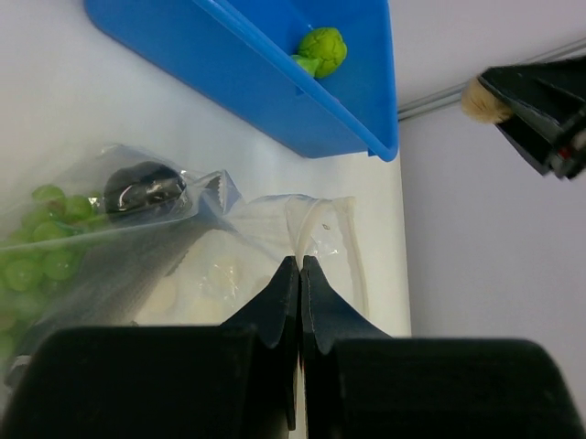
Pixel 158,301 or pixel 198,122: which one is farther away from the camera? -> pixel 198,122
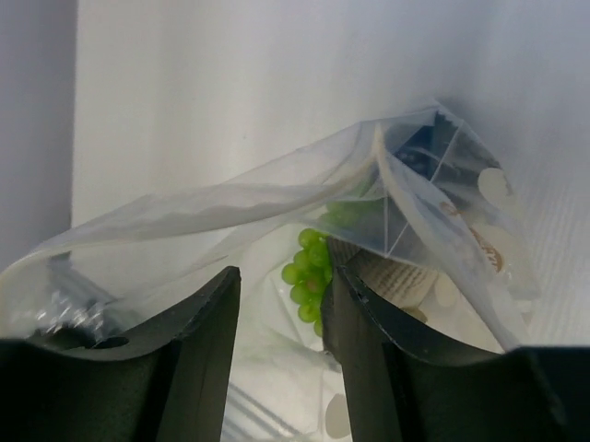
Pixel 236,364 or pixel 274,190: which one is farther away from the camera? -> pixel 236,364
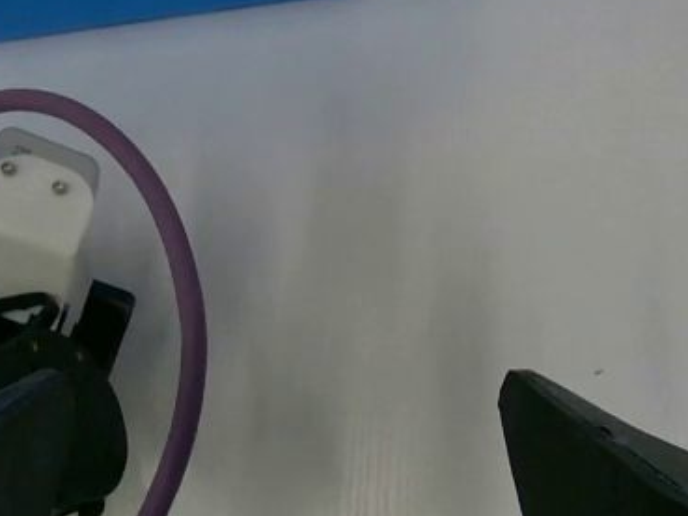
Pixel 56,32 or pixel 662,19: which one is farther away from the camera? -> pixel 56,32
